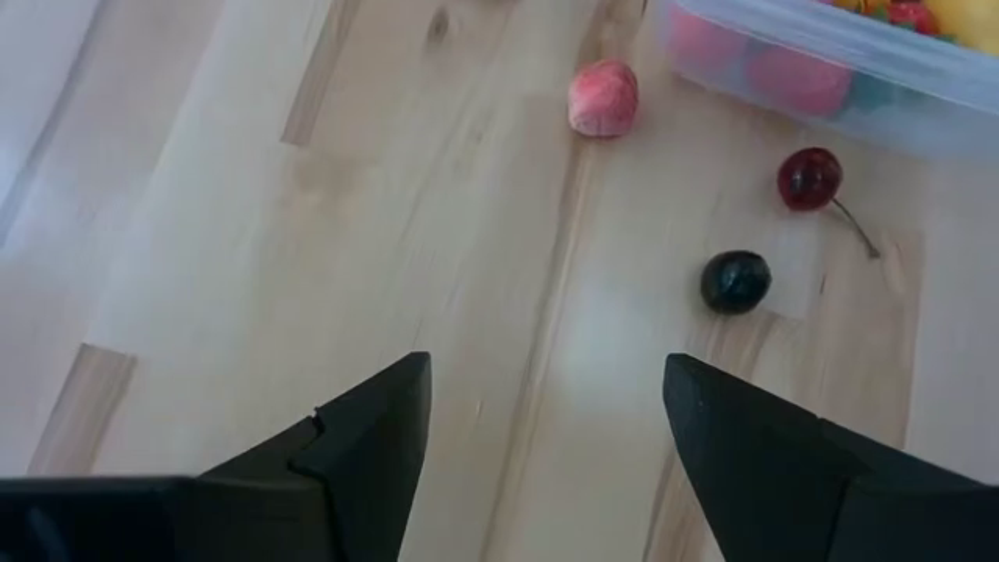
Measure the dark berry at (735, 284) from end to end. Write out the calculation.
Actual size ≈ 2.3 cm
Edges: (735, 250), (735, 314)
Size in pixels = 314 - 250 = 64 px
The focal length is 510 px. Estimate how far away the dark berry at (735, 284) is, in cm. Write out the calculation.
Depth = focal length · actual size / size in pixels = 510 · 2.3 / 64 = 18.3 cm
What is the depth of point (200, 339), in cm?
19.0
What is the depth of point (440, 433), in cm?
18.6
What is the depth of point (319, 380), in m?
0.19
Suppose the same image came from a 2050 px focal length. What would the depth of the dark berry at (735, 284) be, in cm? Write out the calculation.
Depth = focal length · actual size / size in pixels = 2050 · 2.3 / 64 = 73.7 cm
